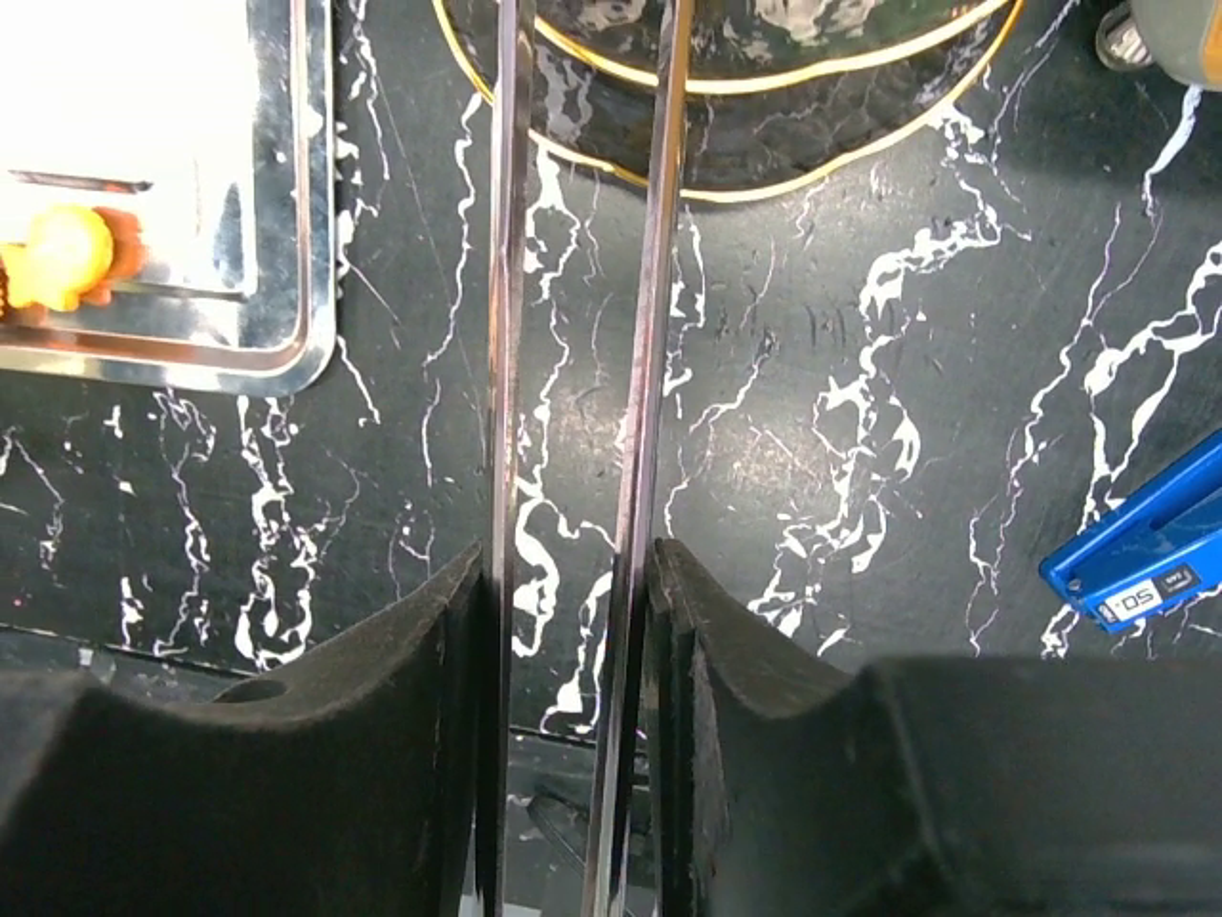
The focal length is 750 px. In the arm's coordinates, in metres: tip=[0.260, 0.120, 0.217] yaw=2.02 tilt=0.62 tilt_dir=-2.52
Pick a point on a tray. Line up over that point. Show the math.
Tray: at (180, 115)
Going straight down, the gripper lands at: (636, 382)
Error right in the picture ≈ -0.200 m
Error up in the picture ≈ 0.114 m
Picture right, in the arm's axes = (cos(yaw), sin(yaw)) = (cos(2.02), sin(2.02)) = (-0.434, 0.901)
Picture up, in the arm's axes = (-sin(yaw), cos(yaw)) = (-0.901, -0.434)
Move = error right × picture right + error up × picture up = -0.200 × (-0.434, 0.901) + 0.114 × (-0.901, -0.434) = (-0.016, -0.230) m
New position = tip + move = (0.260, 0.120) + (-0.016, -0.230) = (0.244, -0.110) m
Length of the move = √((-0.016)² + (-0.230)²) = 0.231 m
Already lined up (within 0.02 m)? 0.231 ≥ 0.02, so no
